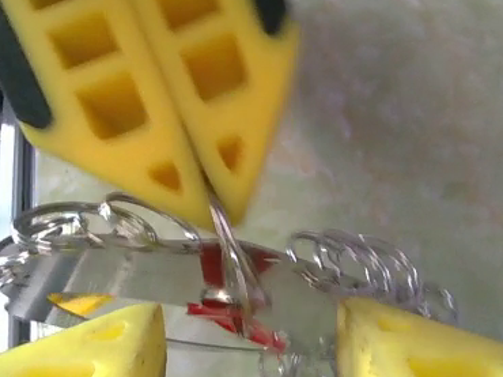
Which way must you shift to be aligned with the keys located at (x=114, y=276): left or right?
The answer is left.
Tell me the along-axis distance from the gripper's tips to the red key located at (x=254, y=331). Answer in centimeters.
Still 1.0 centimeters.
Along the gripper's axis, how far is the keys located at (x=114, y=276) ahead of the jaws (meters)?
Approximately 0.014 meters.
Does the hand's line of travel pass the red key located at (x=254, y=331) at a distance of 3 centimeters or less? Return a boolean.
true
